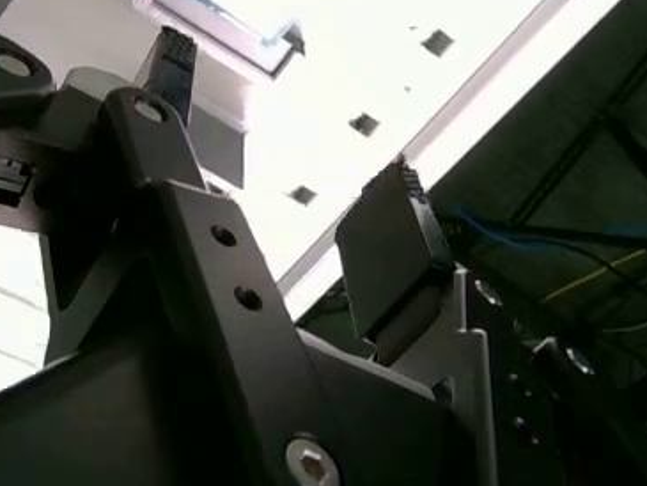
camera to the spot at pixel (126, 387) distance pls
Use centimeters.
Roughly 7.4cm.
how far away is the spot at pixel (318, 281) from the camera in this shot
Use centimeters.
Maybe 32.6cm.
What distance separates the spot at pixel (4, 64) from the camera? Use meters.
The spot at pixel (4, 64) sits about 0.101m away.
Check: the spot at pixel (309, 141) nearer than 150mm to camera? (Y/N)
N.
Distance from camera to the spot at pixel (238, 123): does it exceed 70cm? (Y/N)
N.
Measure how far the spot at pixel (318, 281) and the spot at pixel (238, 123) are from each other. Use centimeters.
It's about 9.3cm.
